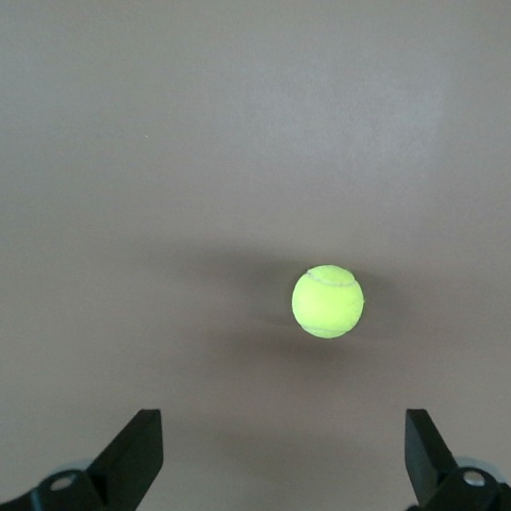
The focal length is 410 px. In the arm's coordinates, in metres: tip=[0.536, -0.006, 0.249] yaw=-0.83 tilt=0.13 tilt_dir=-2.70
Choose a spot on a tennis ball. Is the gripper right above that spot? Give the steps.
Tennis ball: pixel (327, 300)
Spot straight below the gripper: (308, 280)
Error right in the picture ≈ 0.017 m
Error up in the picture ≈ -0.016 m
Picture right, in the arm's axes = (cos(yaw), sin(yaw)) = (cos(-0.83), sin(-0.83)) = (0.675, -0.738)
Picture up, in the arm's axes = (-sin(yaw), cos(yaw)) = (0.738, 0.675)
Move = error right · picture right + error up · picture up = 0.017 · (0.675, -0.738) + (-0.016) · (0.738, 0.675) = (0.000, -0.023) m
New position = tip + move = (0.536, -0.006) + (0.000, -0.023) = (0.536, -0.029) m
Distance to move = √(0.000² + (-0.023)²) = 0.023 m
Lined up (within 0.02 m)? 0.023 ≥ 0.02, so no
